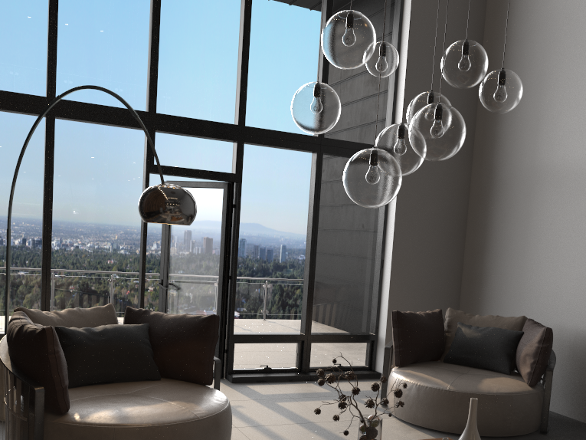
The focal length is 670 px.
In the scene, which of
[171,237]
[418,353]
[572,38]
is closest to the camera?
[418,353]

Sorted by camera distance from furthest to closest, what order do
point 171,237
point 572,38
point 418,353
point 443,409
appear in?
1. point 171,237
2. point 572,38
3. point 418,353
4. point 443,409

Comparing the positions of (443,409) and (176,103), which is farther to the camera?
(176,103)

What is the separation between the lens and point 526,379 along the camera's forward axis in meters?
5.32

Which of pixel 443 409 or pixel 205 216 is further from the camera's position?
pixel 205 216

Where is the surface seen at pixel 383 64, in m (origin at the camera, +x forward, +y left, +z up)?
(3.33, -0.44, 0.74)

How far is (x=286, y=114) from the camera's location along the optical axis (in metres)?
7.02

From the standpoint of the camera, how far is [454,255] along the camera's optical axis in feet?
24.7

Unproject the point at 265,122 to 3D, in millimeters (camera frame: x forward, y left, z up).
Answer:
(6932, 270, 963)

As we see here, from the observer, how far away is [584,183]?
6050 millimetres

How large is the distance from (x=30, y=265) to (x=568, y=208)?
4923 mm

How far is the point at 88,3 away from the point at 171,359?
341cm

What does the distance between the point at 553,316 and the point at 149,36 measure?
15.0 feet

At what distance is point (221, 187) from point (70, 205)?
1.43 meters

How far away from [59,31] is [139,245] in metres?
1.95

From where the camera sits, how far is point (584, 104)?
6.16 m

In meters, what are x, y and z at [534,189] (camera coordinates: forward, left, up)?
(6.64, -2.40, 0.30)

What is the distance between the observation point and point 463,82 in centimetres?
320

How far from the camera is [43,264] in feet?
19.7

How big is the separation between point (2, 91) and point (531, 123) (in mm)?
4879

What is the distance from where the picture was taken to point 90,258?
6.26 metres

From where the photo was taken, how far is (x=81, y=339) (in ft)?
14.4

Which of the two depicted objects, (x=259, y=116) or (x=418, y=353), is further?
(x=259, y=116)
